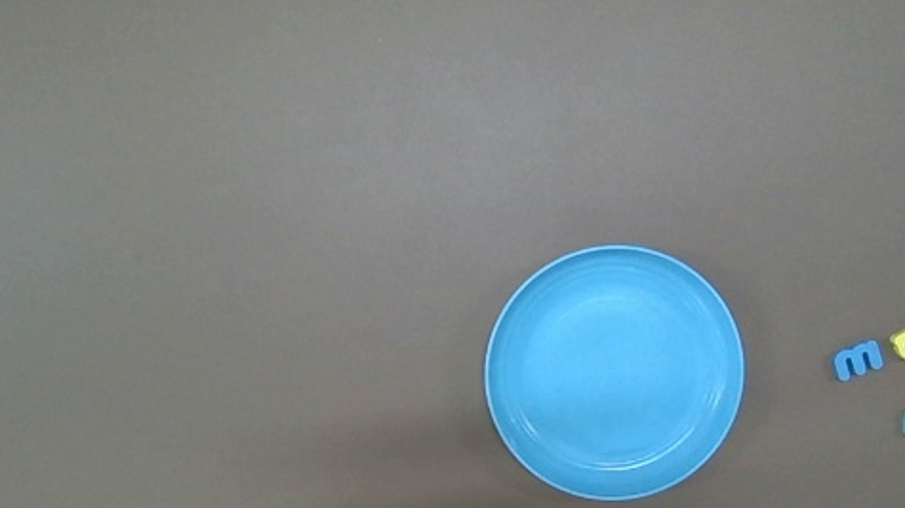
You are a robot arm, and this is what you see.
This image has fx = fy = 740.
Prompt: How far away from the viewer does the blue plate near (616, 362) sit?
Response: Around 57.9 centimeters.

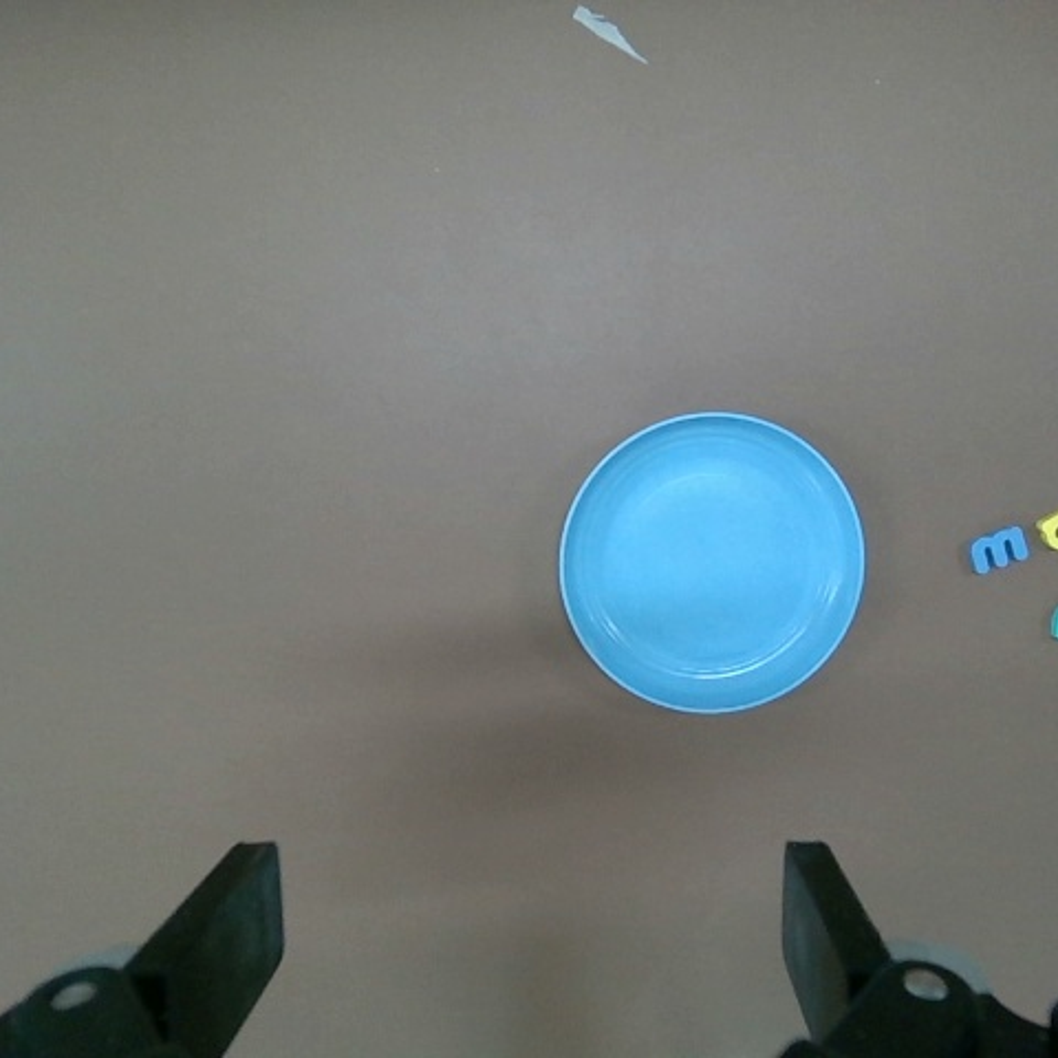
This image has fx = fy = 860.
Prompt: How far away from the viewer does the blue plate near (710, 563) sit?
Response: Around 57.0 centimeters.

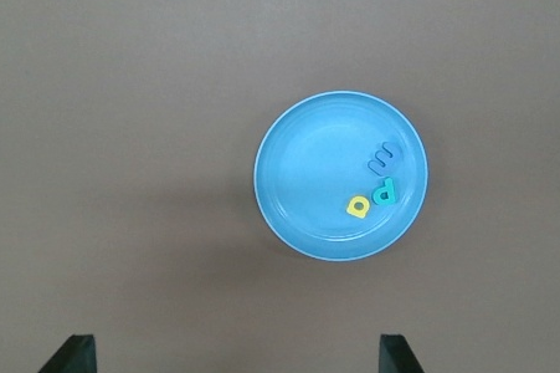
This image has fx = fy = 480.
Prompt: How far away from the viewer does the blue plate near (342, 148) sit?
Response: Around 55.9 centimeters.

